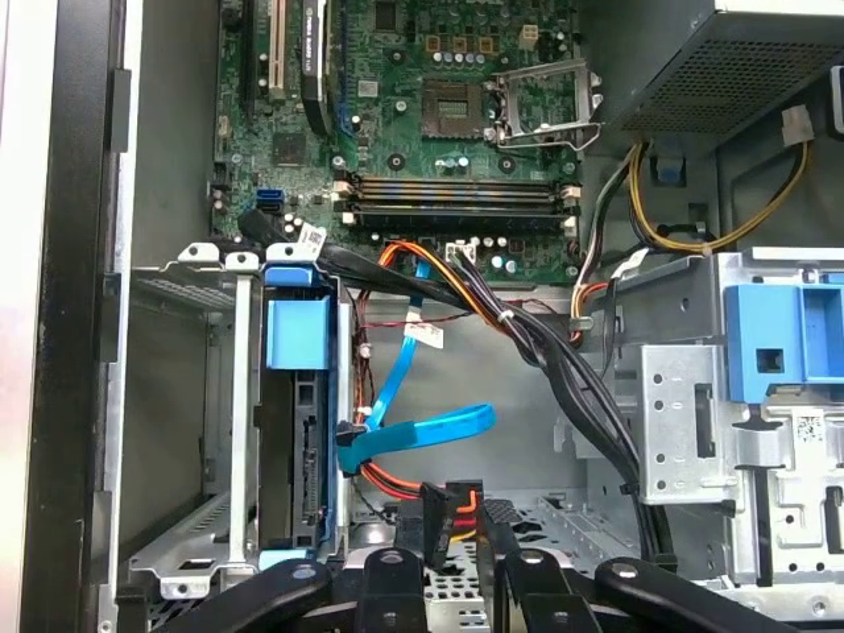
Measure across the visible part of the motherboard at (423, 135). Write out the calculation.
Real span ≈ 23.7 cm
Opposite edges: (218, 124), (577, 144)
Span in the image = √((577 - 218)² + (144 - 124)²) = 360 px
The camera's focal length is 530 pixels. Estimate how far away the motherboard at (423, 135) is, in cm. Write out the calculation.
Depth = focal length × real span / span in the image = 530 × 23.7 / 360 = 34.9 cm
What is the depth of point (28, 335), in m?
0.177
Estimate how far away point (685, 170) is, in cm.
37.2
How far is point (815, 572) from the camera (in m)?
0.202
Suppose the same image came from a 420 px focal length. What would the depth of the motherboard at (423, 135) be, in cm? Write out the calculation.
Depth = focal length × real span / span in the image = 420 × 23.7 / 360 = 27.6 cm
